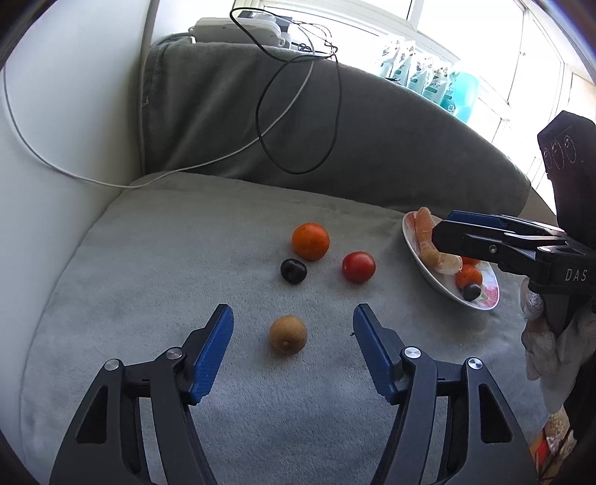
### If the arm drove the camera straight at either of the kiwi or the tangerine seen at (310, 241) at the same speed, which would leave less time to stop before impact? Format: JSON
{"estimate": "the kiwi"}

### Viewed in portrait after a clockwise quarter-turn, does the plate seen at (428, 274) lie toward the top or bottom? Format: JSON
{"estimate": "bottom"}

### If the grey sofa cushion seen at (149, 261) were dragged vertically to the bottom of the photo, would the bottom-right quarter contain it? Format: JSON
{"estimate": "no"}

